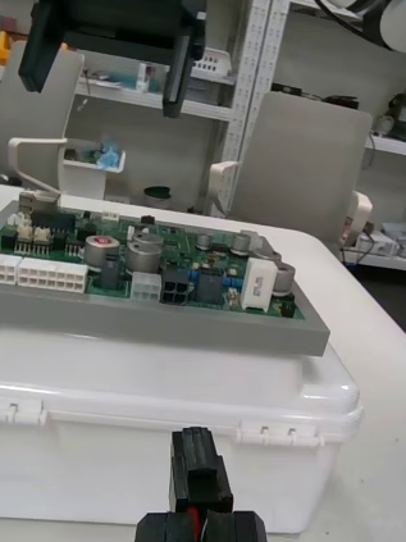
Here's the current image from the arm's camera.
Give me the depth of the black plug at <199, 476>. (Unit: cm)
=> Close to 10.9 cm.
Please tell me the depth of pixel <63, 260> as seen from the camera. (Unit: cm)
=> 27.5 cm or so.
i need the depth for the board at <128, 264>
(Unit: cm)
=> Maybe 26.9 cm.
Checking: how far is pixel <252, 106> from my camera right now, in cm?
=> Estimated at 249.6 cm.
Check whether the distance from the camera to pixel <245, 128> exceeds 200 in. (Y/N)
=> N.
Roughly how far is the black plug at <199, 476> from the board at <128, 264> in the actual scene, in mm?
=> Close to 171 mm.
